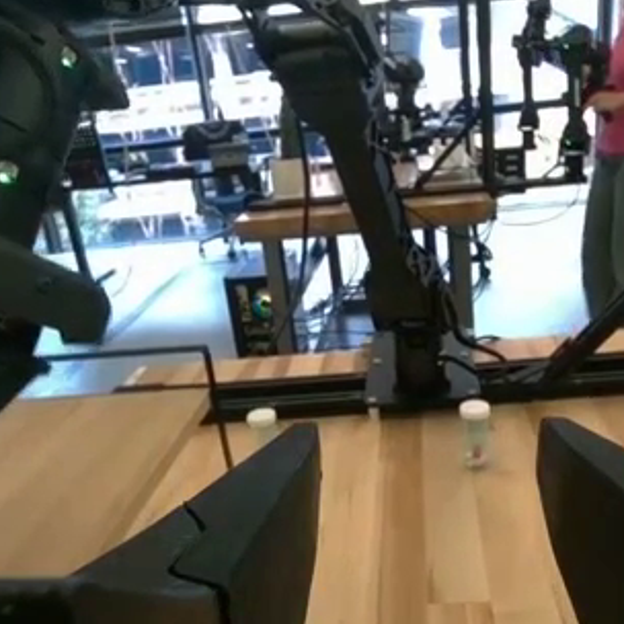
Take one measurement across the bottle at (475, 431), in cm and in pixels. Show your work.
Real size: about 6.6 cm
Edges: (475, 401), (475, 469)
Apparent size = 469 - 401 = 68 px
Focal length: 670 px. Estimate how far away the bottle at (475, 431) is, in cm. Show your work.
Depth = focal length * real size / apparent size = 670 * 6.6 / 68 = 65.0 cm
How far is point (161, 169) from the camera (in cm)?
389.4
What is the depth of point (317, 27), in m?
0.501
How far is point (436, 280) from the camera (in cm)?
70.2
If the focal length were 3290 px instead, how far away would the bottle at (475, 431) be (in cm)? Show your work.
Depth = focal length * real size / apparent size = 3290 * 6.6 / 68 = 319.3 cm
